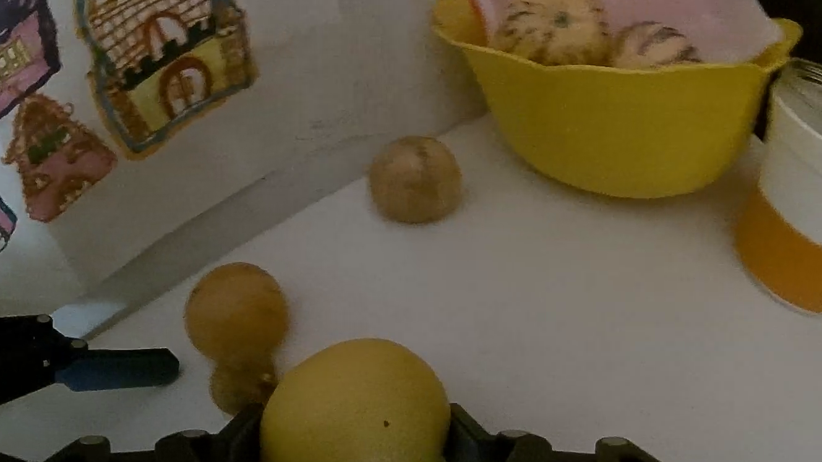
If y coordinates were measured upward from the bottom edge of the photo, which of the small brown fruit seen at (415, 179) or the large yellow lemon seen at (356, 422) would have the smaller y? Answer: the large yellow lemon
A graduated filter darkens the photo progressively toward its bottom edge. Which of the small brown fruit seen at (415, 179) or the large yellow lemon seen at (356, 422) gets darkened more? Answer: the large yellow lemon
